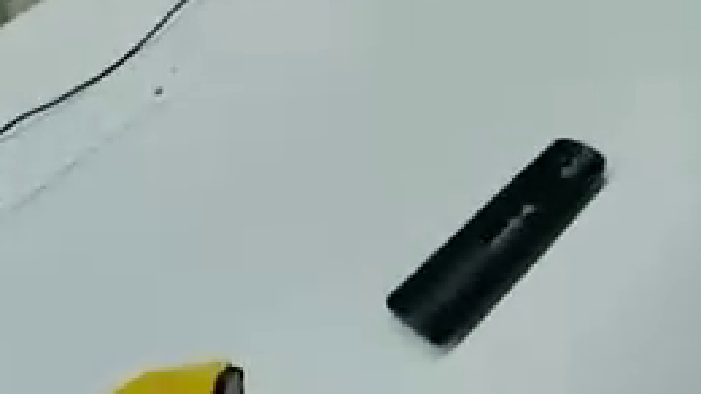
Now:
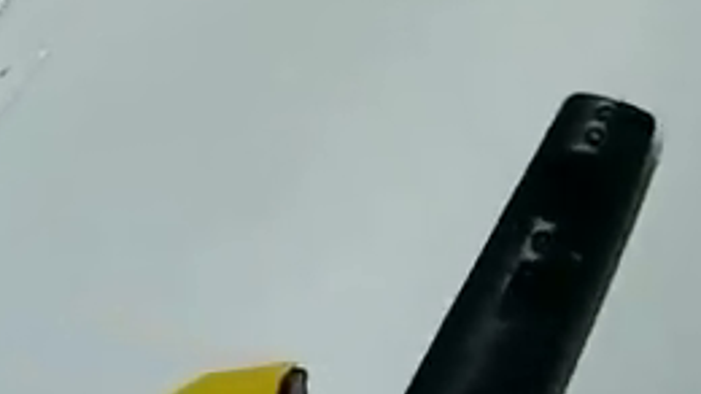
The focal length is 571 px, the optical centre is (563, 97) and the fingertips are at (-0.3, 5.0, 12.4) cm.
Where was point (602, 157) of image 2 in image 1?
[567, 178]
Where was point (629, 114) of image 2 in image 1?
[591, 155]
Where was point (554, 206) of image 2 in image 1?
[537, 199]
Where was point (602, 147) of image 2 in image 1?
[569, 172]
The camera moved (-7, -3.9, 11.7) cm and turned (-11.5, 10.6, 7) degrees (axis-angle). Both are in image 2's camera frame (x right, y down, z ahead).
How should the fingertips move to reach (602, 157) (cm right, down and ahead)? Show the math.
Same point in image 1: (567, 178)
Lens distortion: small
Corrected for the turn = (567, 178) rotated by (11.5, -10.6, -7) degrees = (464, 69)
Parallax in x = 464 - 602 = -138 px
Pixels from centre = 464 - 563 = -99 px
Depth = (focal length · move right - pixels from centre · move ahead) / parallax = (571 · (-7) - (-99) · 11.7) / (-138) = (-3997 - (-1158.3)) / (-138) = -2838.7 / (-138) = 20.6 cm
Right of the camera = (x - centre x) · depth / focal length = (602 - 563) · 20.6 / 571 = 1.4 cm
Down from the camera = (y - centre y) · depth / focal length = (157 - 97) · 20.6 / 571 = 2.2 cm
Offset = (right, down, depth) - fingertips = (1.4, 2.2, 20.6) - (-0.3, 5.0, 12.4) = (1.7, -2.8, 8.2) cm
Would the fingertips close on that exact spot? no
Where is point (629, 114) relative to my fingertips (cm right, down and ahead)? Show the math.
Same point in image 1: (591, 155)
Lens distortion: small
Corrected for the turn = (591, 155) rotated by (11.5, -10.6, -7) degrees = (485, 43)
Parallax in x = 485 - 629 = -144 px
Pixels from centre = 485 - 563 = -78 px
Depth = (focal length · move right - pixels from centre · move ahead) / parallax = (571 · (-7) - (-78) · 11.7) / (-144) = (-3997 - (-912.6)) / (-144) = -3084.4 / (-144) = 21.4 cm
Right of the camera = (x - centre x) · depth / focal length = (629 - 563) · 21.4 / 571 = 2.5 cm
Down from the camera = (y - centre y) · depth / focal length = (114 - 97) · 21.4 / 571 = 0.6 cm
Offset = (right, down, depth) - fingertips = (2.5, 0.6, 21.4) - (-0.3, 5.0, 12.4) = (2.8, -4.4, 9.0) cm
Would the fingertips close on that exact spot? no
